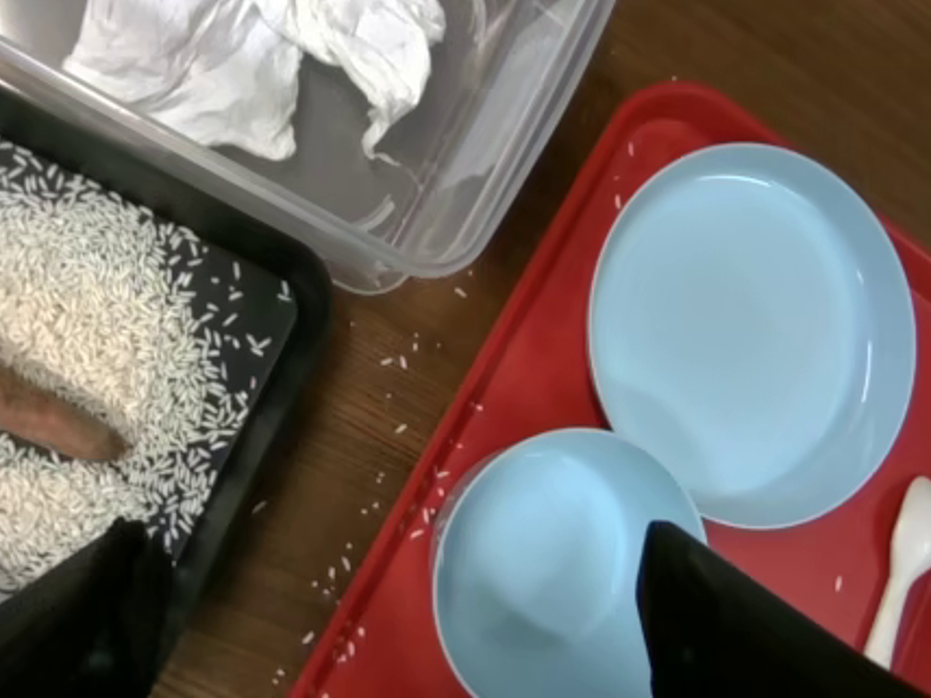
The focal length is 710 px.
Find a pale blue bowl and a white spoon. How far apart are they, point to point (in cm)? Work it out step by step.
Pale blue bowl: at (753, 314), depth ≈ 35.6 cm
White spoon: at (921, 525), depth ≈ 36.4 cm
Gap in the image plane ≈ 14.4 cm
Depth gap = 36.4 - 35.6 = 0.8 cm
Total distance = √(gap in the image plane² + depth gap²) = √(14.4² + 0.8²) = 14.4 cm
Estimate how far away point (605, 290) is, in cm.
33.5
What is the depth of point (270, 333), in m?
0.302
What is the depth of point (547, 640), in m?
0.315
